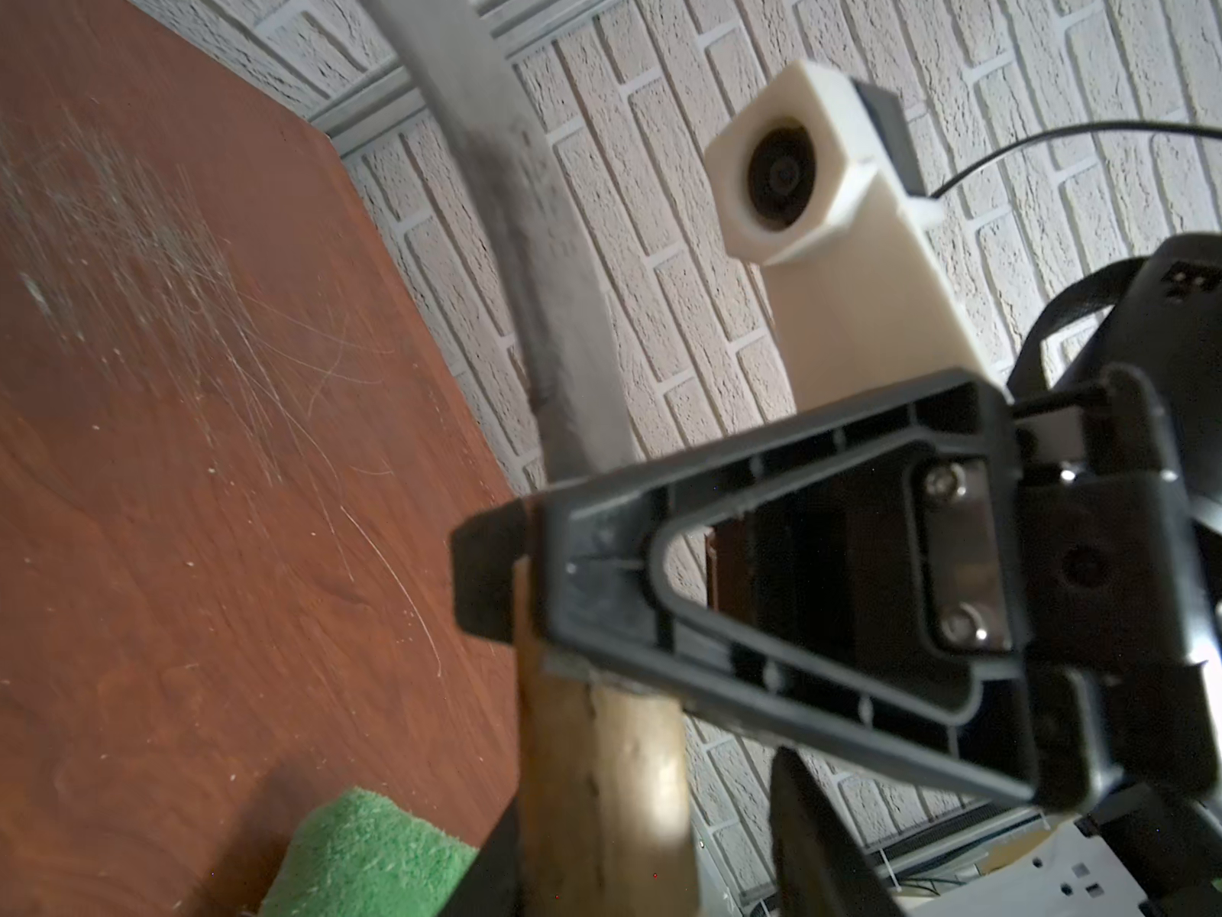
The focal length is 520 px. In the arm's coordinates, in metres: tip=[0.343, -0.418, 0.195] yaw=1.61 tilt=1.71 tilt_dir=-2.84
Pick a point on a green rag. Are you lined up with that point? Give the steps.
Green rag: at (371, 861)
Going straight down, the gripper lands at: (673, 764)
Error right in the picture ≈ 0.032 m, after correcting for the viewing angle (in raw pixels, the point is left of the landing spot)
Error up in the picture ≈ 0.072 m, after correcting for the viewing angle (in raw pixels, the point is below the landing spot)
Picture right, in the arm's axes = (cos(yaw), sin(yaw)) = (cos(1.61), sin(1.61)) = (-0.039, 0.999)
Picture up, in the arm's axes = (-sin(yaw), cos(yaw)) = (-0.999, -0.039)
Move = error right · picture right + error up · picture up = 0.032 · (-0.039, 0.999) + 0.072 · (-0.999, -0.039) = (-0.073, 0.029) m
New position = tip + move = (0.343, -0.418) + (-0.073, 0.029) = (0.270, -0.389) m
Distance to move = √((-0.073)² + 0.029²) = 0.079 m
Lined up (within 0.02 m)? 0.079 ≥ 0.02, so no
